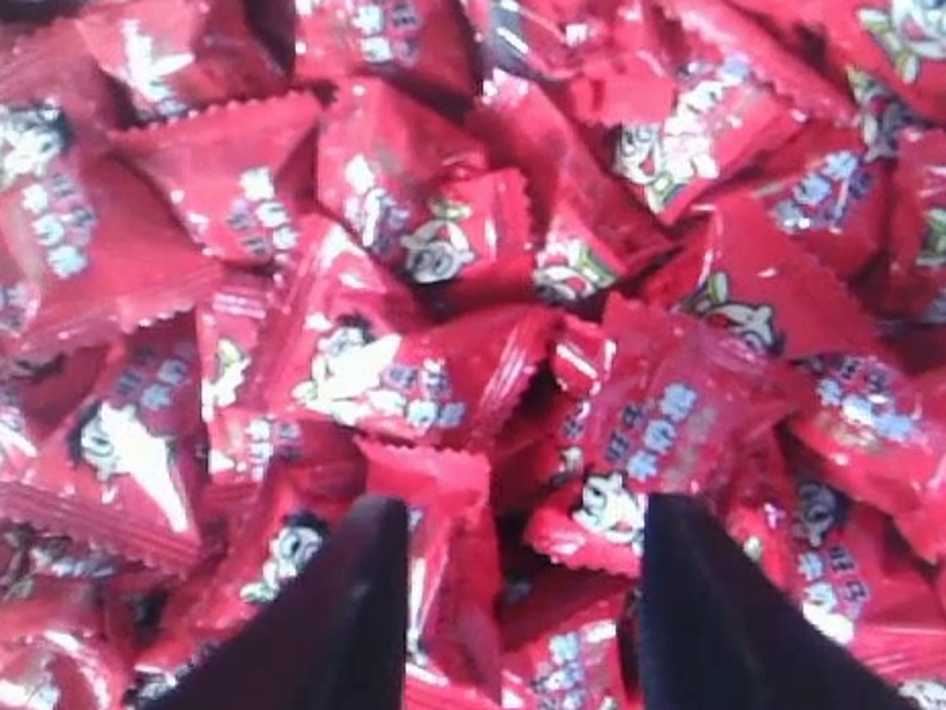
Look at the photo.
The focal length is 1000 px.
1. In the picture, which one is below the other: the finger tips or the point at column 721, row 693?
The point at column 721, row 693.
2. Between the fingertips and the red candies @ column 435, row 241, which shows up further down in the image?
The fingertips.
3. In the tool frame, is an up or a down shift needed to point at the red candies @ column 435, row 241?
Up.
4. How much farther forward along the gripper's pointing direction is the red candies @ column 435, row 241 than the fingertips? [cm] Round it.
~4 cm.
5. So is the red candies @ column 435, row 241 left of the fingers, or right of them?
Left.
